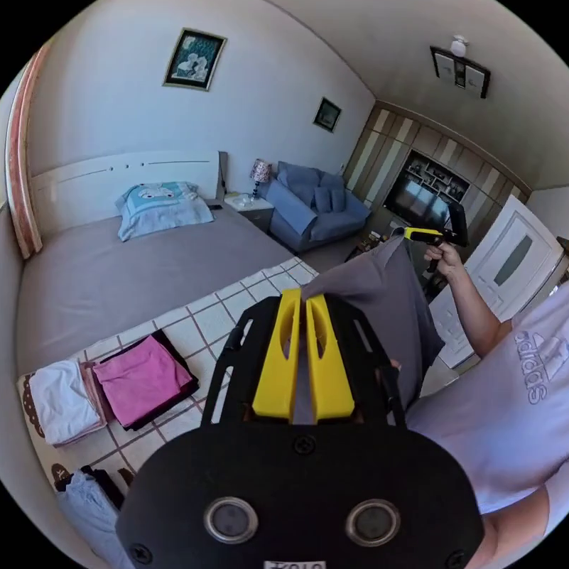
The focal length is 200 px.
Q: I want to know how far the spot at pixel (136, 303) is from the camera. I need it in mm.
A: 871 mm
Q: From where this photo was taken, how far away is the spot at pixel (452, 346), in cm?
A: 187.5 cm
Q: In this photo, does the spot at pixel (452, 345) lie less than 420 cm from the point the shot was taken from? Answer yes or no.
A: yes
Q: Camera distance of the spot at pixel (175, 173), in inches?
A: 64.1 in
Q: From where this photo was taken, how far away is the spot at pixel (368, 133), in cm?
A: 330.2 cm
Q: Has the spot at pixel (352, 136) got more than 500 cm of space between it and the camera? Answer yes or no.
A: no
